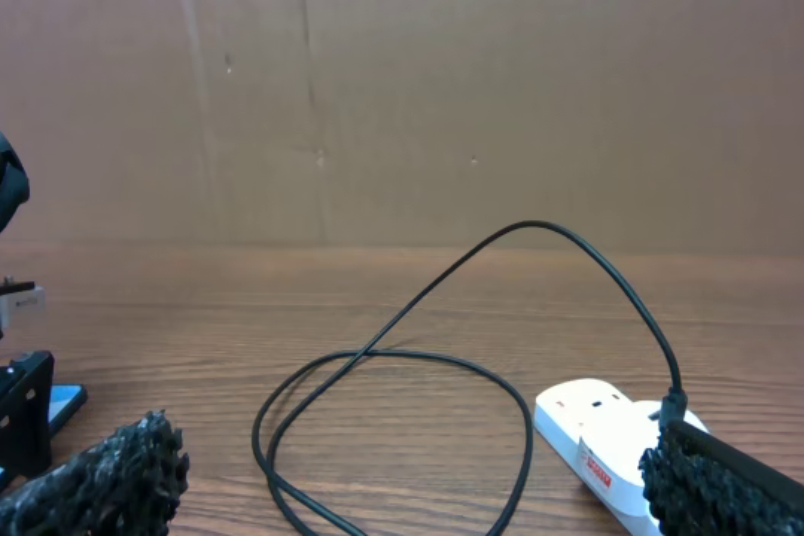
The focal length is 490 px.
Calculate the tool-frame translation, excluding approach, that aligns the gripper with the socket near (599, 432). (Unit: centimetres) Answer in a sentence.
Move the gripper 9.9 cm to the right and 12.7 cm down.
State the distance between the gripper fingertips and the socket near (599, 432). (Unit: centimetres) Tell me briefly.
21.2 cm away.
